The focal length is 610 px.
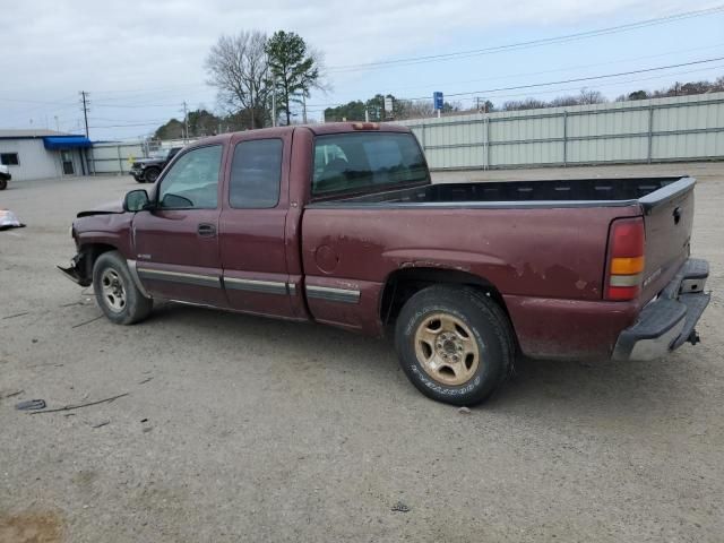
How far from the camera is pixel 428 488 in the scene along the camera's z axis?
120 inches

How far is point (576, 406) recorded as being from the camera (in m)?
3.85

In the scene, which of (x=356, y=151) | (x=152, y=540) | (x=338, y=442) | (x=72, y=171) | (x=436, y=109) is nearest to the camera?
(x=152, y=540)

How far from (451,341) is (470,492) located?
1076mm

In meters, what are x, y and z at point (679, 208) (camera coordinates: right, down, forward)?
(2.02, -0.40, 3.87)

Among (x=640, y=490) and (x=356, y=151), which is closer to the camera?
(x=640, y=490)

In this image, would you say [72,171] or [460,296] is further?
[72,171]

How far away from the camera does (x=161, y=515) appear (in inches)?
116

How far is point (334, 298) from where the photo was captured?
13.9 feet

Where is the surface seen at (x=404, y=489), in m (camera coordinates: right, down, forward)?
(0.21, 1.09, 3.04)

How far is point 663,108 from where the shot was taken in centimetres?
2362

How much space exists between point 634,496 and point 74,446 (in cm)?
312

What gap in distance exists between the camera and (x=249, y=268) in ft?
15.3

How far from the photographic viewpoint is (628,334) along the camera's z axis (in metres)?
3.22

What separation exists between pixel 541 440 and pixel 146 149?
47105 millimetres

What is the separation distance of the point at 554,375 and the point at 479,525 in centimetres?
186

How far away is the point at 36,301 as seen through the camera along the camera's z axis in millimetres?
7332

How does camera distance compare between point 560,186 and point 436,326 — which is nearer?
point 436,326

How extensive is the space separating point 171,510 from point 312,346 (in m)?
2.35

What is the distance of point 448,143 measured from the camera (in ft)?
93.3

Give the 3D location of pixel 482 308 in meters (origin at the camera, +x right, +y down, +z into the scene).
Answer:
(0.72, 0.22, 3.65)

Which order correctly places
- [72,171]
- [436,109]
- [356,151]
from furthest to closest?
[72,171]
[436,109]
[356,151]

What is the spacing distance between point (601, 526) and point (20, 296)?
7.32m
